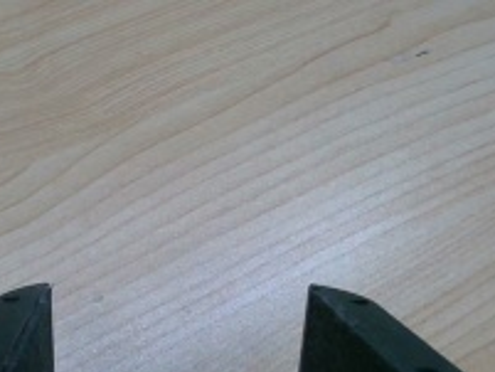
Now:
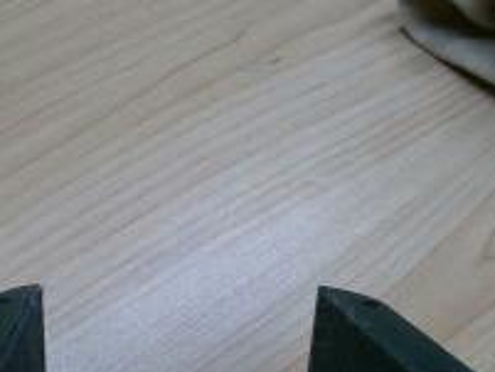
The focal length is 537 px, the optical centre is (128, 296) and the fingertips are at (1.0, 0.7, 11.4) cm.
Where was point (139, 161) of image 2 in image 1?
[284, 144]
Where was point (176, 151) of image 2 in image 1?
[322, 137]
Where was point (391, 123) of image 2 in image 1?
out of view
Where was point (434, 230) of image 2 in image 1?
out of view
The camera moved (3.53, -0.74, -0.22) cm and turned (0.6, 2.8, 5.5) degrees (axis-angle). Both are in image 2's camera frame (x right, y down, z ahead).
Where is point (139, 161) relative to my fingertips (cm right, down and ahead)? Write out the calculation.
In image 1: (284, 144)
Lens distortion: small
Without the rotation = (284, 144) rotated by (-0.6, -2.8, -5.5) degrees = (241, 139)
Disparity in x = 241 − 139 = 102 px
Pixels from centre = 241 − 128 = 113 px
Depth = (focal length × move right − pixels from centre × move ahead) ÷ disparity = (537 × 3.53 − 113 × (-0.22)) ÷ 102 = (1895.61 − (-24.86)) ÷ 102 = 1920.47 ÷ 102 = 18.8 cm
Right of the camera = (x − centre x) × depth ÷ focal length = (139 − 128) × 18.8 ÷ 537 = 0.4 cm
Down from the camera = (y − centre y) × depth ÷ focal length = (161 − 296) × 18.8 ÷ 537 = -4.7 cm
Offset = (right, down, depth) − fingertips = (0.4, -4.7, 18.8) − (1.0, 0.7, 11.4) = (-0.6, -5.4, 7.4) cm
Between the fingers? no
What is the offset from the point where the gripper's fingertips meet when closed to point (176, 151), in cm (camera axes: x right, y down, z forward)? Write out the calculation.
In image 1: (322, 137)
Lens distortion: small
Without the rotation = (322, 137) rotated by (-0.6, -2.8, -5.5) degrees = (277, 129)
Disparity in x = 277 − 176 = 101 px
Pixels from centre = 277 − 128 = 149 px
Depth = (focal length × move right − pixels from centre × move ahead) ÷ disparity = (537 × 3.53 − 149 × (-0.22)) ÷ 101 = (1895.61 − (-32.78)) ÷ 101 = 1928.39 ÷ 101 = 19.1 cm
Right of the camera = (x − centre x) × depth ÷ focal length = (176 − 128) × 19.1 ÷ 537 = 1.7 cm
Down from the camera = (y − centre y) × depth ÷ focal length = (151 − 296) × 19.1 ÷ 537 = -5.2 cm
Offset = (right, down, depth) − fingertips = (1.7, -5.2, 19.1) − (1.0, 0.7, 11.4) = (0.7, -5.9, 7.7) cm
Between the fingers? no
